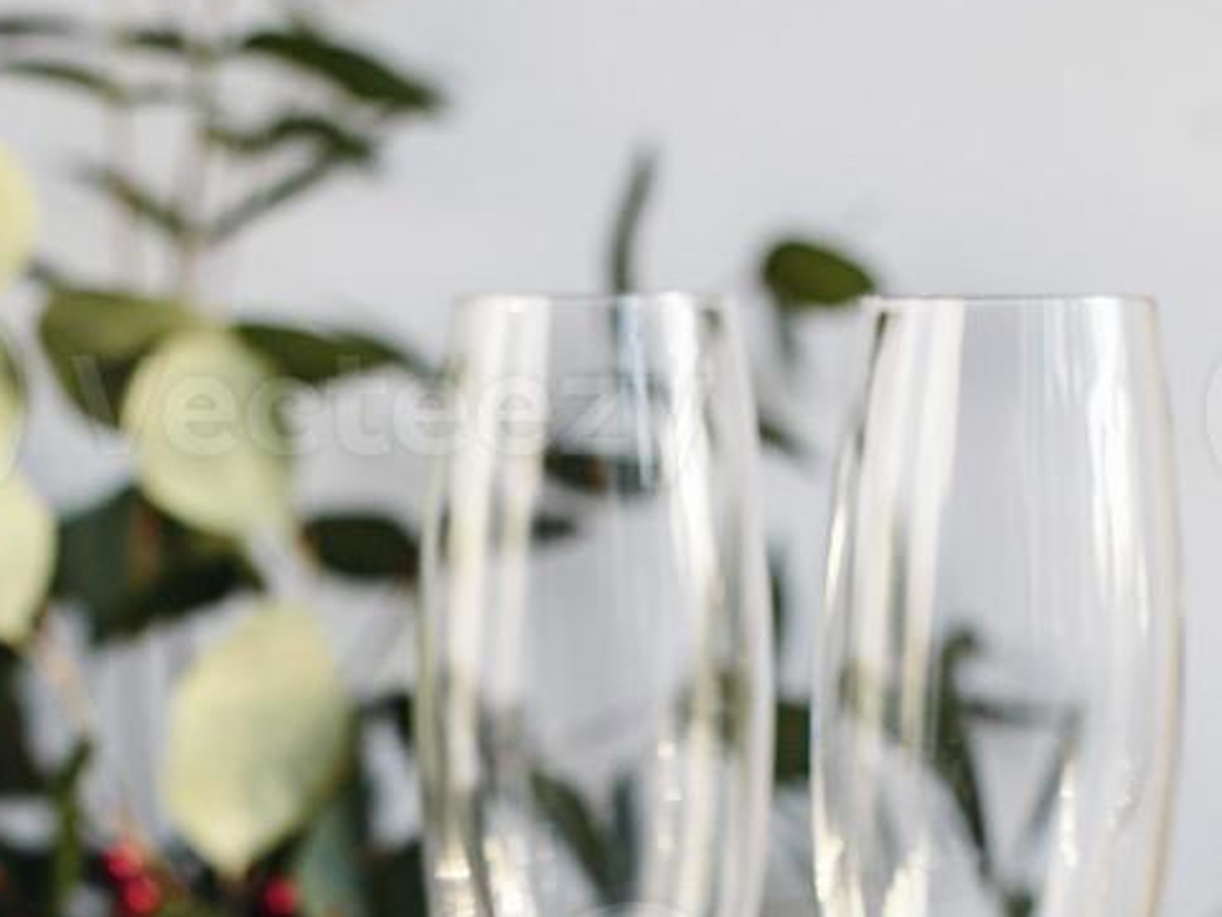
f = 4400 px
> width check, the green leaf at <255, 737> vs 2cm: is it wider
Yep
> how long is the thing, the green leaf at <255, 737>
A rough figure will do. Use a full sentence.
Judging from the image, the green leaf at <255, 737> is about 5cm long.
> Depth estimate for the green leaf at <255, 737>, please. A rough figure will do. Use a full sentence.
From the viewpoint of this photo, the green leaf at <255, 737> is 85cm away.
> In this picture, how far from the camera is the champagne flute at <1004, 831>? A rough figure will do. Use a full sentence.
The champagne flute at <1004, 831> lies at roughly 66cm from the camera.
